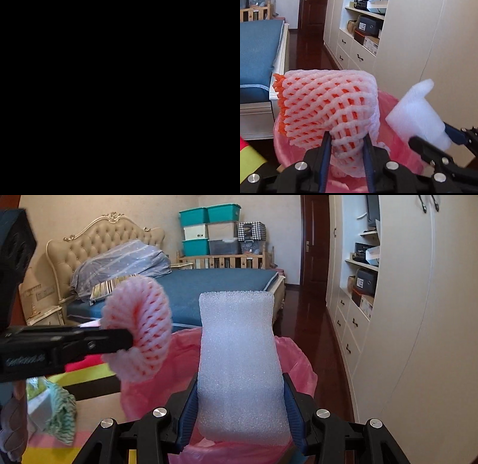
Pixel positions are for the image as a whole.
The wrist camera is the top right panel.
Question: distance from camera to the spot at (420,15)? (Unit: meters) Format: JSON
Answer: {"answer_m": 0.697}

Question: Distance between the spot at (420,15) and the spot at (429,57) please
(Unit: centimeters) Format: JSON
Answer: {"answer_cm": 22.9}

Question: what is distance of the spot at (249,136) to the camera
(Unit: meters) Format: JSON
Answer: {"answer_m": 0.712}

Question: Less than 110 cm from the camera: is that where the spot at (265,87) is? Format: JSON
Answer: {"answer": true}

